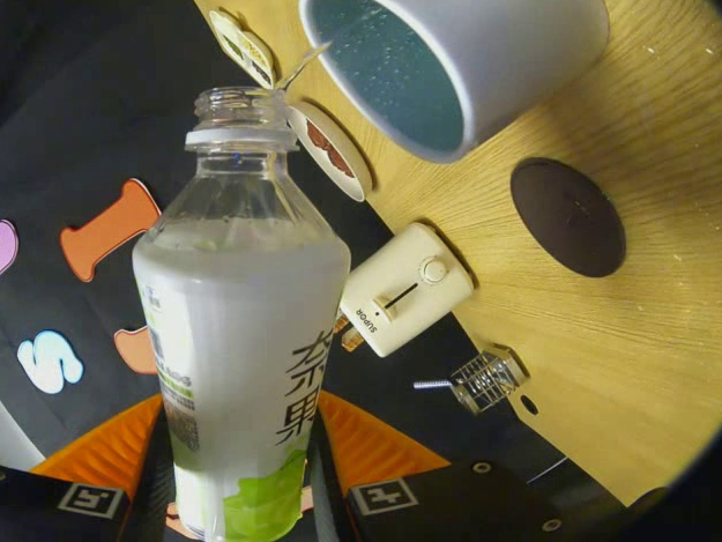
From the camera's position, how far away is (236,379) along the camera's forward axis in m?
0.089

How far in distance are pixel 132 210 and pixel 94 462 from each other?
2.662 ft

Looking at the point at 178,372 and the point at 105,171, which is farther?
the point at 105,171

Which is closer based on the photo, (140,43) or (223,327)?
(223,327)

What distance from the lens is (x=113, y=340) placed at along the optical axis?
0.734 m

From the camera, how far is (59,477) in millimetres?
63

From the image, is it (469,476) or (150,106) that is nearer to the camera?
(469,476)

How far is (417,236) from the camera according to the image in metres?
0.443

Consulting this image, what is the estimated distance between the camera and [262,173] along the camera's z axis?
0.092m

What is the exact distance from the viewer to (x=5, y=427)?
4.322ft

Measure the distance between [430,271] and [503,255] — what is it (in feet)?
0.301

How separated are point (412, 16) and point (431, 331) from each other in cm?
73.7

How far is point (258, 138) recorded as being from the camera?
8.6cm

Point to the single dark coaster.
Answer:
[566,216]

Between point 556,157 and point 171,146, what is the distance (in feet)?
2.586

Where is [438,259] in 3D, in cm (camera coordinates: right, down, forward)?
(9.1, -1.3, 43.5)

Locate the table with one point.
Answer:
(646, 380)

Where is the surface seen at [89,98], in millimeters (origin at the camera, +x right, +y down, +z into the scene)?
(-685, -525, 706)

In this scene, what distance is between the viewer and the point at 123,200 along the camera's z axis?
2.372 feet
